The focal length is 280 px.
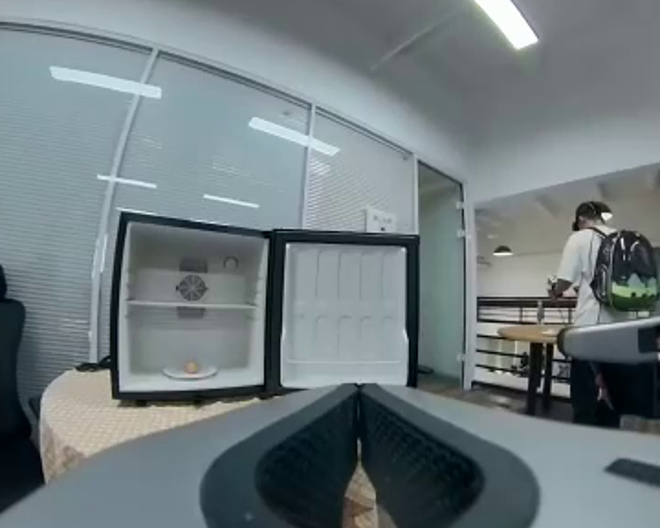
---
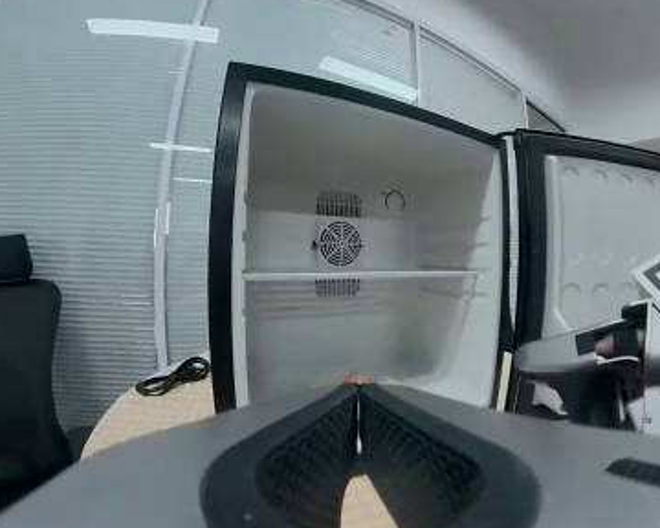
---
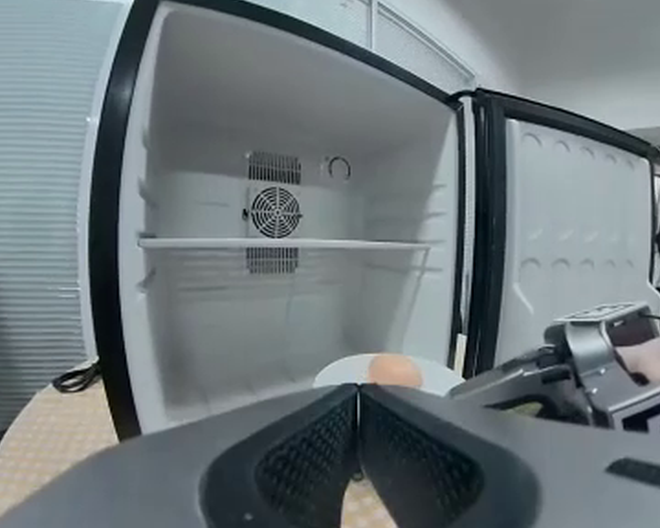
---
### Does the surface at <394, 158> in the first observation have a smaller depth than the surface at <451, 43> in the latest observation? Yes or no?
no

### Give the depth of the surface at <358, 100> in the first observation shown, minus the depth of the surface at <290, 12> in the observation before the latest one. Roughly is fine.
4 feet

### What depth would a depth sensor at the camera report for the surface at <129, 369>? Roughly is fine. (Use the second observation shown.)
approx. 3 feet

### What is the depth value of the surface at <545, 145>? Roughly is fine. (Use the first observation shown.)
approx. 7 feet

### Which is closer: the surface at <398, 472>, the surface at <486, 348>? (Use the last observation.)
the surface at <398, 472>

